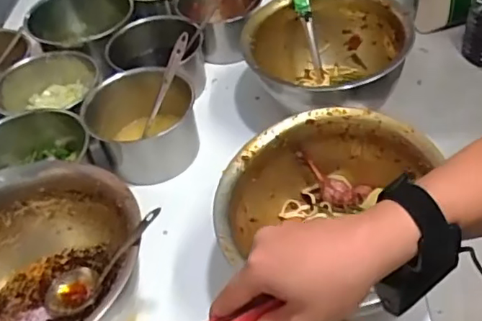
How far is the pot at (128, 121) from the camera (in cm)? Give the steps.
Edge pixels: (82, 120), (196, 120)
Actual size ≈ 18.6 cm
Size in pixels = 196 - 82 = 114 px
Focal length ≈ 540 px
Distance from the camera = focal length · actual size / size in pixels = 540 · 18.6 / 114 = 88.1 cm
